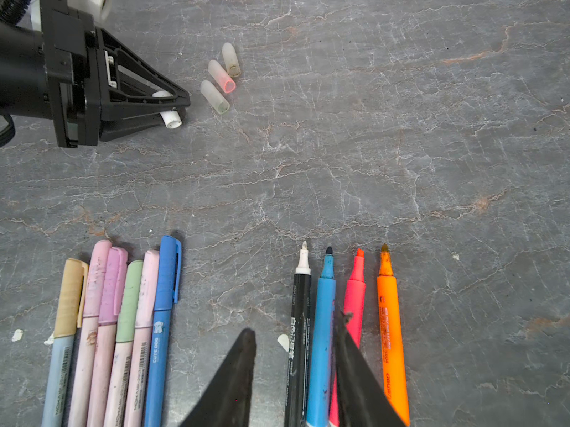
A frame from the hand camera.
The capped pens seen at (114,312) is less than 12 centimetres from camera, true? Reply YES or NO. NO
The surface at (83,80) is less than 42 centimetres from camera, true? Reply YES or NO. YES
The uncapped pens seen at (355,296) is less than 10 centimetres from camera, true? Reply YES or NO. NO
The surface at (374,56) is less than 50 centimetres from camera, true? Reply YES or NO. YES
The white cap seen at (171,120) is less than 58 centimetres from camera, true? Reply YES or NO. YES
The grey worktop seen at (460,148) is less than 55 centimetres from camera, true? Reply YES or NO. YES
At what distance from the camera does the surface at (104,368) appear? (Unit: centimetres) 18.6
What's the camera depth reading for the surface at (145,57)? (Unit: centimetres) 29.7
